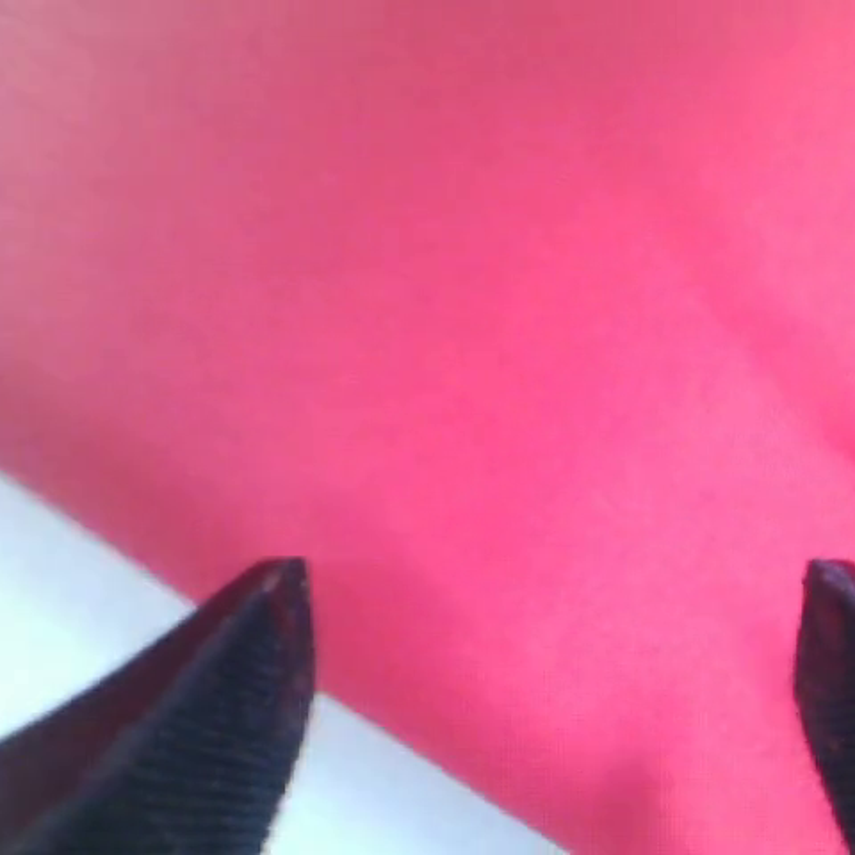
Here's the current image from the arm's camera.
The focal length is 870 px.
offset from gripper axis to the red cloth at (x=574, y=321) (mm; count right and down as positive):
2, -30
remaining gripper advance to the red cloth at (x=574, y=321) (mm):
45
